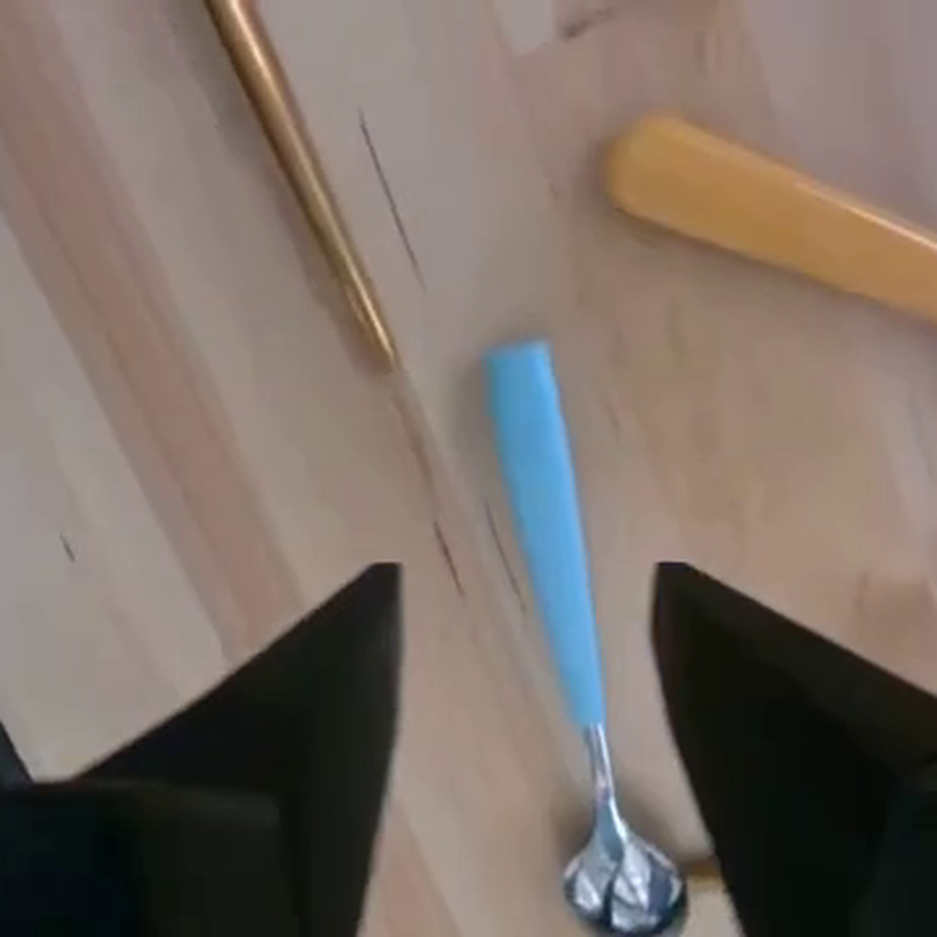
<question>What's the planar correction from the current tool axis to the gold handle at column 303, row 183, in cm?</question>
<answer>left 4.6 cm and up 4.7 cm</answer>
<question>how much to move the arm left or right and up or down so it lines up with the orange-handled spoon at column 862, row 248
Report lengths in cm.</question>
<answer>right 6.6 cm and up 3.6 cm</answer>
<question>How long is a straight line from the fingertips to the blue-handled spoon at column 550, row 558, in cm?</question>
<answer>roughly 7.7 cm</answer>
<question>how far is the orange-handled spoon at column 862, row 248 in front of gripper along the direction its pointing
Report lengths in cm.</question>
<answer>roughly 7.1 cm</answer>
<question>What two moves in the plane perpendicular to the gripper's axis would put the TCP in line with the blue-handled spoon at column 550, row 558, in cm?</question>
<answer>right 0.8 cm and down 3.0 cm</answer>
